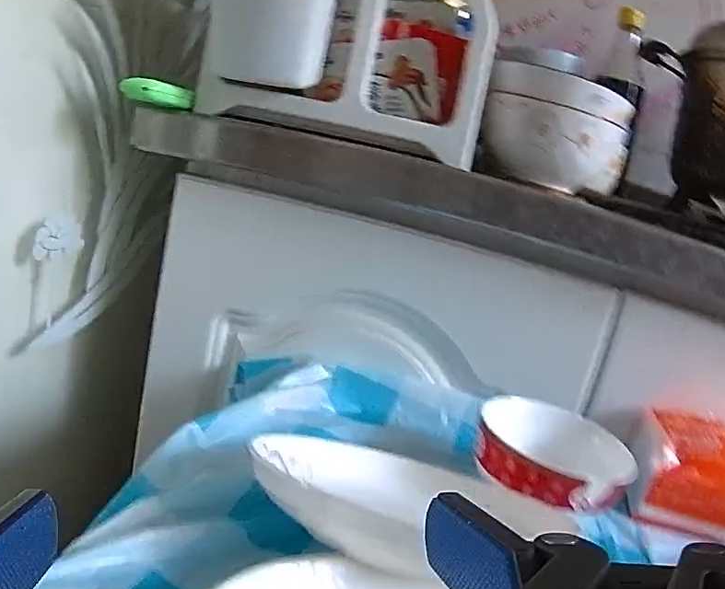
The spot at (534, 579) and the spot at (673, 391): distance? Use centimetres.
Close to 44.2 cm.
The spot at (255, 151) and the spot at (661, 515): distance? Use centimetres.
Close to 40.3 cm.
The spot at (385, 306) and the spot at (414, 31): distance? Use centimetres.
Close to 21.4 cm.
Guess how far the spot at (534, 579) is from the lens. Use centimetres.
The depth is 8.4 cm.
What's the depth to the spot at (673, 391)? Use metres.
0.470 m.
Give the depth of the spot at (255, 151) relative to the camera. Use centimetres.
I'd estimate 53.0 cm.
